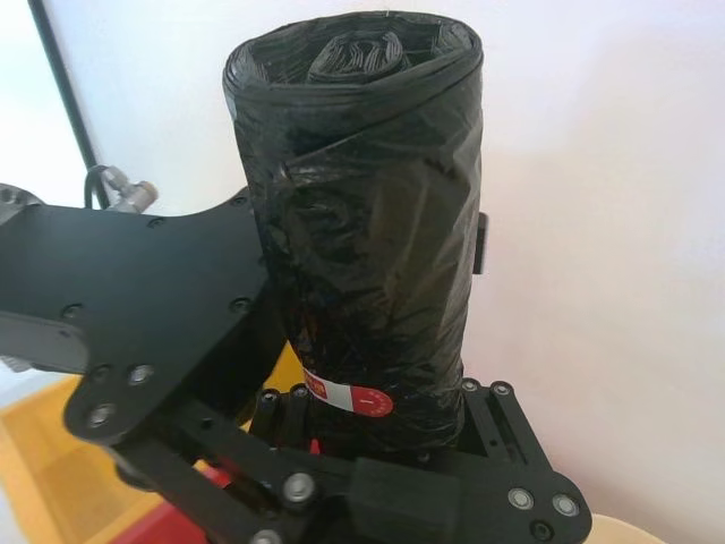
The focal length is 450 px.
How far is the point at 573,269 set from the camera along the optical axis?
0.806 feet

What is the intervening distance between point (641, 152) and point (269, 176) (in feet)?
0.620

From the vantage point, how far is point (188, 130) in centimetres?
48.3

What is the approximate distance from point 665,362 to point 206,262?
23.4cm

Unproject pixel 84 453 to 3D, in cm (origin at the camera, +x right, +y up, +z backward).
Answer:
(-25.8, -16.8, -40.6)

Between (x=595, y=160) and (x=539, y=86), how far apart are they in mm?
46

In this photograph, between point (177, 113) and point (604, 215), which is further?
point (177, 113)

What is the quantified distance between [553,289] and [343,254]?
206 mm

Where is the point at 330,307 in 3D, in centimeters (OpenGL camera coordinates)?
(-0.8, -0.8, -9.8)

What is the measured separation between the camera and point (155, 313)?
10.5cm

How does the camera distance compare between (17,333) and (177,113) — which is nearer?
(17,333)

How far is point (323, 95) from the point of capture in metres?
0.072

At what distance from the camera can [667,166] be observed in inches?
7.69

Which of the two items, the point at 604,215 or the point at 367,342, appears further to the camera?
the point at 604,215

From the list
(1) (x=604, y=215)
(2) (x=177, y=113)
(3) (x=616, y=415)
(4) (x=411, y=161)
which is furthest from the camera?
(2) (x=177, y=113)

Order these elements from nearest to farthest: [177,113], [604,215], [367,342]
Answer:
1. [367,342]
2. [604,215]
3. [177,113]

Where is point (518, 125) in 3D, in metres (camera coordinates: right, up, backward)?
(0.082, 0.078, -0.236)

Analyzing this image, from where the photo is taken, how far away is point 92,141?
0.729 meters

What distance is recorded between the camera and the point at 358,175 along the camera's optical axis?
80 mm

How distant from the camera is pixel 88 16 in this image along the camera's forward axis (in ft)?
1.795

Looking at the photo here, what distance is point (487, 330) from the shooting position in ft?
1.010

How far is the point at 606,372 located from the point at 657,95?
0.151 metres

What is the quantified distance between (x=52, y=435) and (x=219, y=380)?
38.5 centimetres
